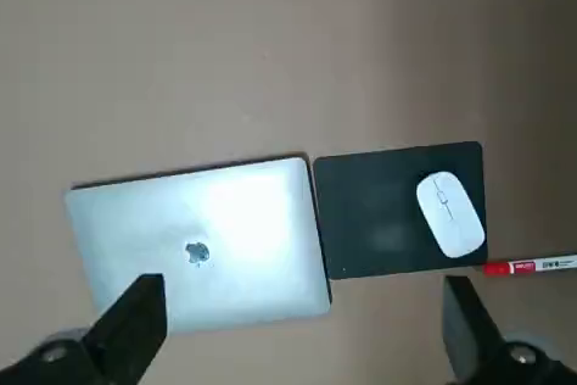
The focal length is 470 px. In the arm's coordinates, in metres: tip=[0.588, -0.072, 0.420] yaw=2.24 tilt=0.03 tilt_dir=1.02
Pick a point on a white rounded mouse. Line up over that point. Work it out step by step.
White rounded mouse: pixel (443, 200)
Going straight down, the gripper lands at: (328, 115)
Error right in the image ≈ 0.138 m
Error up in the image ≈ -0.101 m
Image right, in the arm's axes = (cos(yaw), sin(yaw)) = (cos(2.24), sin(2.24)) = (-0.620, 0.784)
Image up, in the arm's axes = (-sin(yaw), cos(yaw)) = (-0.784, -0.620)
Move = error right × image right + error up × image up = 0.138 × (-0.620, 0.784) + (-0.101) × (-0.784, -0.620) = (-0.006, 0.171) m
Goal = tip + move = (0.588, -0.072) + (-0.006, 0.171) = (0.582, 0.099) m
Distance to move = √((-0.006)² + 0.171²) = 0.171 m
Lined up before moving (within 0.02 m)? 0.171 ≥ 0.02, so no
